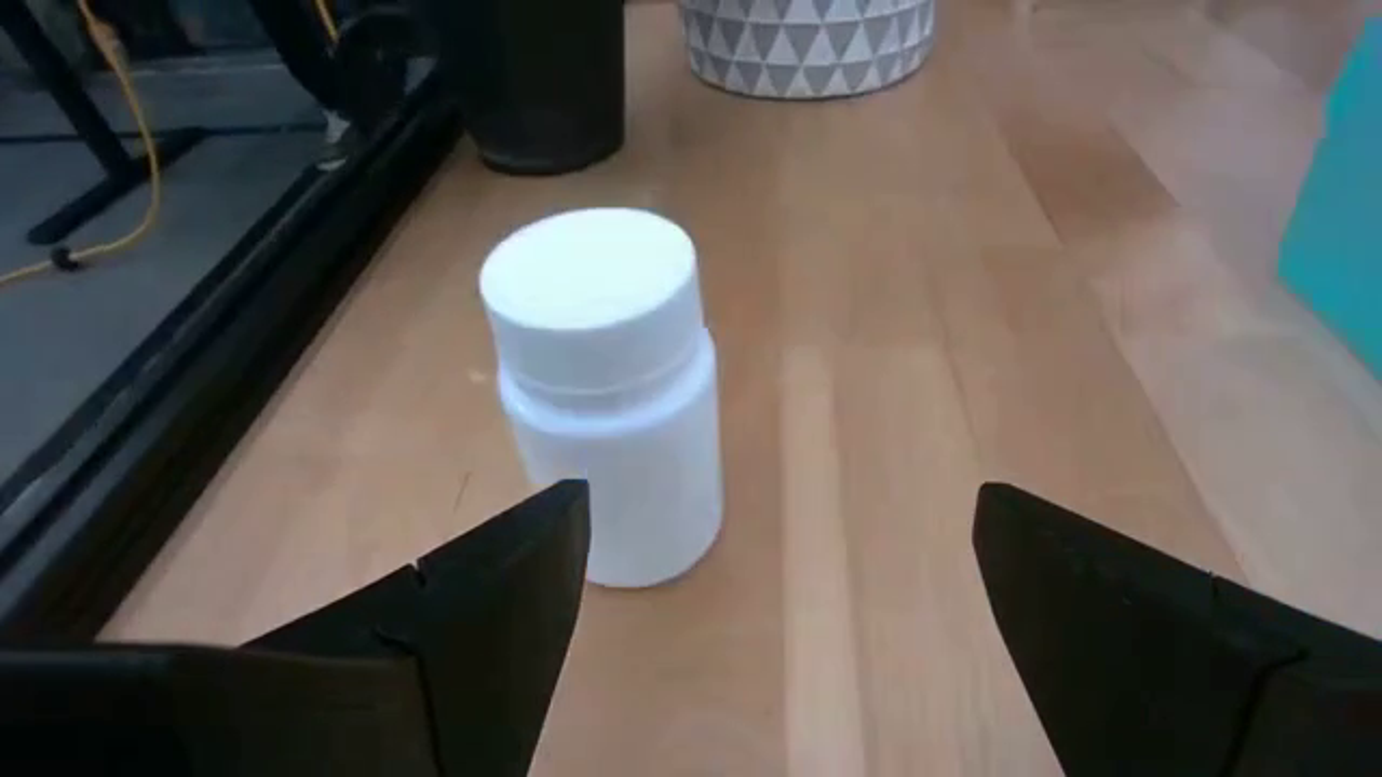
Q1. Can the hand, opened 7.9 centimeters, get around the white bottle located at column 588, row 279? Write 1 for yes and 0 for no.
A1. 1

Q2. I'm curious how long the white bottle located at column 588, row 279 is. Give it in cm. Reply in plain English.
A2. The maximum extent of the white bottle located at column 588, row 279 is roughly 7.8 centimeters.

